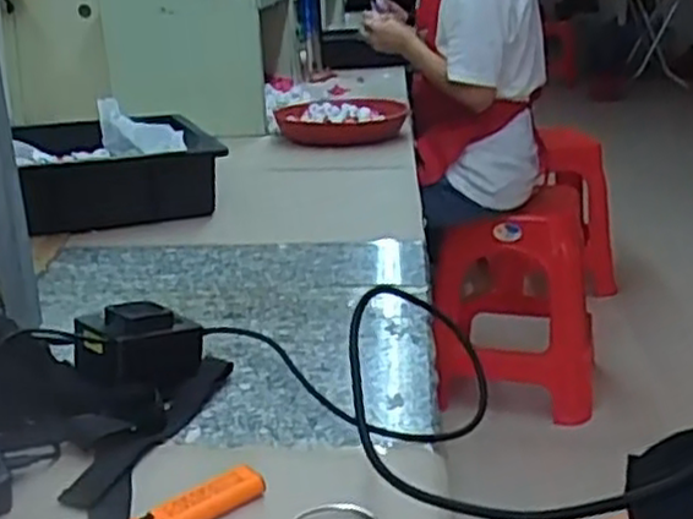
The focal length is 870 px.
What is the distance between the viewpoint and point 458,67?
6.077 feet

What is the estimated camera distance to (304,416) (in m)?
0.623

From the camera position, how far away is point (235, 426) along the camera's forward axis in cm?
61.4

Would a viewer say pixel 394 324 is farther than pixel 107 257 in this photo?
No

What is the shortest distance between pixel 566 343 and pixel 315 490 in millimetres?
1693

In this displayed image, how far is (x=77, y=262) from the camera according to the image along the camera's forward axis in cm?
101.1

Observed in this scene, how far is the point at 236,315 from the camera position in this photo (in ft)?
2.716

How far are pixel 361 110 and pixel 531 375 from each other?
33.30 inches

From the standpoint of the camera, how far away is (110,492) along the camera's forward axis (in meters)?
0.532

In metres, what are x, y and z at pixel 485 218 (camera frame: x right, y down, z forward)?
(0.335, -0.098, 2.111)

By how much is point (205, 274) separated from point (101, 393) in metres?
0.362

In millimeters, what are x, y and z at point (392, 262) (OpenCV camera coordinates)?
(51, 4, 967)

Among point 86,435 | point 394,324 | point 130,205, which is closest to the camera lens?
point 86,435

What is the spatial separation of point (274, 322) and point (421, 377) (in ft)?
0.565

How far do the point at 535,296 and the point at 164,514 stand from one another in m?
2.141

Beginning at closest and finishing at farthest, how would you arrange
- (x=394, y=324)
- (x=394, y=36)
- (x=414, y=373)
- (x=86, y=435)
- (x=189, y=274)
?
1. (x=86, y=435)
2. (x=414, y=373)
3. (x=394, y=324)
4. (x=189, y=274)
5. (x=394, y=36)

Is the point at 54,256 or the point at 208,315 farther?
the point at 54,256

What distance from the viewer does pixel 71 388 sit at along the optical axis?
595 millimetres

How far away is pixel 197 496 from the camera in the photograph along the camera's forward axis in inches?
19.85

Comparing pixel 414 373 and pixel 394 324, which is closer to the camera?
pixel 414 373

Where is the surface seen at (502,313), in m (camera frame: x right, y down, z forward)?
(0.441, 0.155, 2.471)

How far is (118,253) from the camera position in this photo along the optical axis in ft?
3.364

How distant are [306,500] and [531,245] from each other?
1.632 metres
